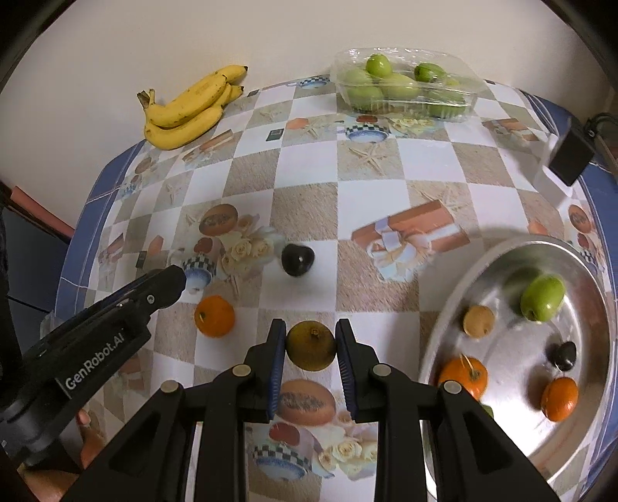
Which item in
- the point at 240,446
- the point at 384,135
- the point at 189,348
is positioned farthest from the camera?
the point at 384,135

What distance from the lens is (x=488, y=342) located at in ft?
0.45

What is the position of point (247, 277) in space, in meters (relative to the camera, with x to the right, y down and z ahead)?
(-0.055, 0.011, 0.210)

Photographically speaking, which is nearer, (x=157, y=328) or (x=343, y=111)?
(x=157, y=328)

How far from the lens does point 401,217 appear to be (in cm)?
18.9

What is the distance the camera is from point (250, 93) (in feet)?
1.10

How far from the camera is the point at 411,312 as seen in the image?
0.541ft

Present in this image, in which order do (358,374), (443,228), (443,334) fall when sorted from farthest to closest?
1. (443,228)
2. (443,334)
3. (358,374)

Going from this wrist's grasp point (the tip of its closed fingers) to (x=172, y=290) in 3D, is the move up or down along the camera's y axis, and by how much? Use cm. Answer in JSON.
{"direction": "up", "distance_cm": 2.1}

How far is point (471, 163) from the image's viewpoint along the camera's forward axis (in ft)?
0.62

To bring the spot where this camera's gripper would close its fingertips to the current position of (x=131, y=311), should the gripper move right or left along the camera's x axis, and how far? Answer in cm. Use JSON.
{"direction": "left", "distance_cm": 7.1}

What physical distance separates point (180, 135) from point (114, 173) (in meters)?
0.29

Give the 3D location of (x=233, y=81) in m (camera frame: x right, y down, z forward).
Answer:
(-0.129, -0.316, 0.301)

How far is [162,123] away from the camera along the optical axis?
0.29m

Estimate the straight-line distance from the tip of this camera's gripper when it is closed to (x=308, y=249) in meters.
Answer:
0.07

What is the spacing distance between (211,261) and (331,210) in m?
0.13

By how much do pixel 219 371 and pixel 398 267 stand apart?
0.18 metres

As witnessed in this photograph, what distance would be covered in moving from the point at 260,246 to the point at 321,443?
0.18m

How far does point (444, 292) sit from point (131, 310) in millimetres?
197

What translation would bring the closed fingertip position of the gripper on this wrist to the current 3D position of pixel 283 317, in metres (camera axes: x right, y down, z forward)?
(-0.021, 0.006, 0.060)

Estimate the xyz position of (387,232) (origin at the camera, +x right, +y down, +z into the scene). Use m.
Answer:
(0.066, -0.028, 0.189)

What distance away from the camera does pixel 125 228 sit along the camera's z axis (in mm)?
299

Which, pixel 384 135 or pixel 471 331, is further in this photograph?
pixel 384 135

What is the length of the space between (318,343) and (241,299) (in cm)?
11.7

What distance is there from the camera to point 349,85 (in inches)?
8.29

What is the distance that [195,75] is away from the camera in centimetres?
29.3

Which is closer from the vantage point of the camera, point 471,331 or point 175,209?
point 471,331
